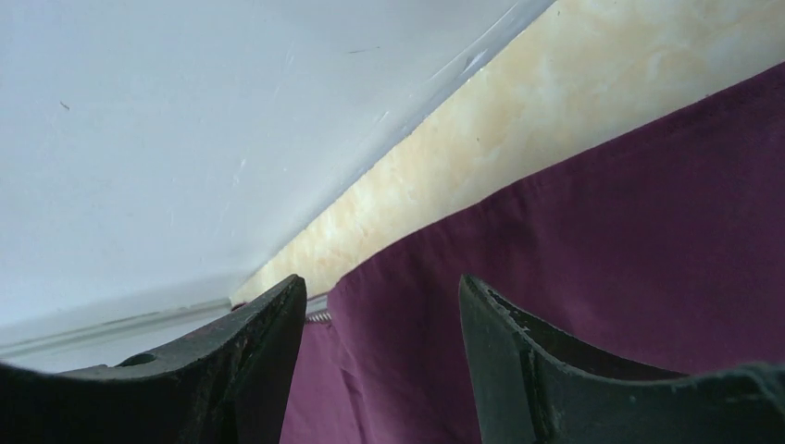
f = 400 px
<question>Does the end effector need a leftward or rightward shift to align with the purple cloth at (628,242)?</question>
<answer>Right</answer>
